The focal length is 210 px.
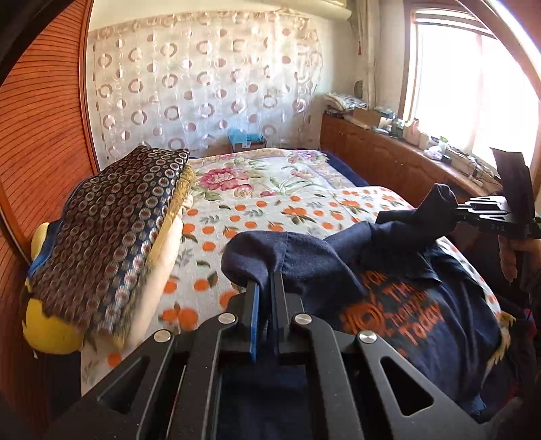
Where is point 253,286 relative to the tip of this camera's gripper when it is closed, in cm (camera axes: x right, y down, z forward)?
(-0.6, -0.3, -1.9)

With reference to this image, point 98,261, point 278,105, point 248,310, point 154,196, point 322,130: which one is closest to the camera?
point 248,310

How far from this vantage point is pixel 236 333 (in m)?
0.073

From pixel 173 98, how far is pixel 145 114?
294 mm

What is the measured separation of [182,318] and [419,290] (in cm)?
30.6

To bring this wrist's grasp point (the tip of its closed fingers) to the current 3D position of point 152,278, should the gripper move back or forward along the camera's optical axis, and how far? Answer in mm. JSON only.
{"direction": "forward", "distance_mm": 80}

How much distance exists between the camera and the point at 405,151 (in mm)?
1217

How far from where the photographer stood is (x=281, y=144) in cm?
204.4

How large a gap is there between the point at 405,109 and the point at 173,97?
2141mm

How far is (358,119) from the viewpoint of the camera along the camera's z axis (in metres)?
1.616

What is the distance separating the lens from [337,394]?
0.041 m

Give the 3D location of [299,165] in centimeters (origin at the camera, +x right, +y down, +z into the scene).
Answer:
(20.8, -39.3, 125.5)

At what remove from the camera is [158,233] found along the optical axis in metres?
0.212

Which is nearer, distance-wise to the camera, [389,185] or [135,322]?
[135,322]

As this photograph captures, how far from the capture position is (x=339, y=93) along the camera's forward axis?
1.818 metres

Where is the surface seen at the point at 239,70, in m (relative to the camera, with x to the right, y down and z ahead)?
(-0.240, -1.429, 1.489)

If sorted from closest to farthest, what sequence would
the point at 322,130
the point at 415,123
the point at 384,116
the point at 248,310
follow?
the point at 248,310 → the point at 415,123 → the point at 384,116 → the point at 322,130

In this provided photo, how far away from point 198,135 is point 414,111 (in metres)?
2.111

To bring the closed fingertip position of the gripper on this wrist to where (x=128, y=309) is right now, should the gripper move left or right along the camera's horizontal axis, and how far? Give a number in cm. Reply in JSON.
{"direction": "left", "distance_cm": 13.1}

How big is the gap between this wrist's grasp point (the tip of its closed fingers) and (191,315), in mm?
132

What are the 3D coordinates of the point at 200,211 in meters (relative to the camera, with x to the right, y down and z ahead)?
(-0.118, -0.029, 0.365)

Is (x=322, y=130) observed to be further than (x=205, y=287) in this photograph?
Yes

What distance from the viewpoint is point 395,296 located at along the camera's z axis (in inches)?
8.66

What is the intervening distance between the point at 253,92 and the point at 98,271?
200.5cm

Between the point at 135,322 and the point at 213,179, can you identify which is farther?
the point at 213,179

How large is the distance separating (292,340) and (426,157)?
1593 millimetres

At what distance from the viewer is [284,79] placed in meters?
1.639
